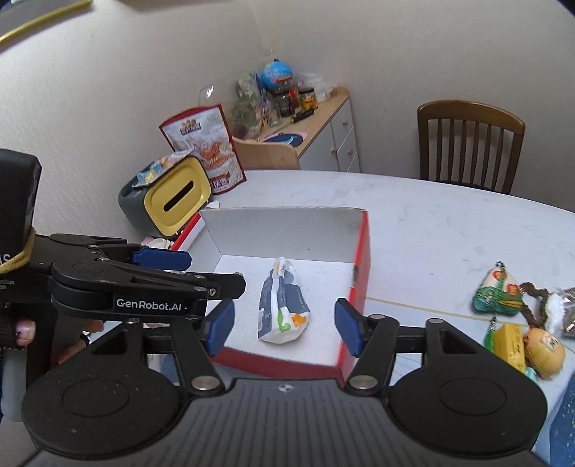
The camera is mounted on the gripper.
Q1. If the picture were gradually cropped from its right side, which of the green pouch or the blue-and-white tissue pack would survive longer?
A1. The blue-and-white tissue pack

Q2. Which appears later when sweeping across the photo from left to right, the green pouch or the blue-and-white tissue pack?
A2. The green pouch

